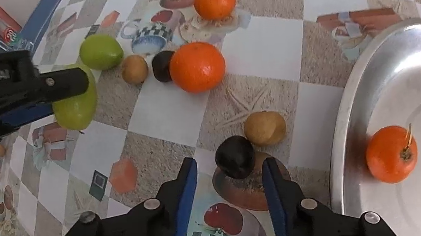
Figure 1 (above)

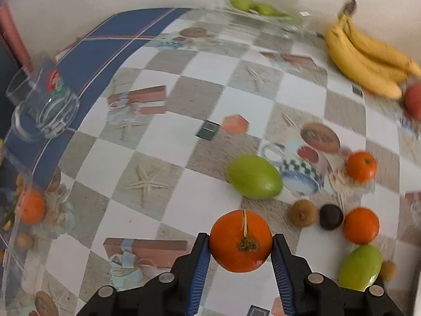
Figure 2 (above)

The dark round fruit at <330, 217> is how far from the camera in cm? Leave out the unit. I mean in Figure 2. 18.6
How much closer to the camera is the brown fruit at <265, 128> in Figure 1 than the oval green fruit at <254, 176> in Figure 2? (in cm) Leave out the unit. 5.2
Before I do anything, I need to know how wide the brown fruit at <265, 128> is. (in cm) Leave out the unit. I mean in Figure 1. 2.7
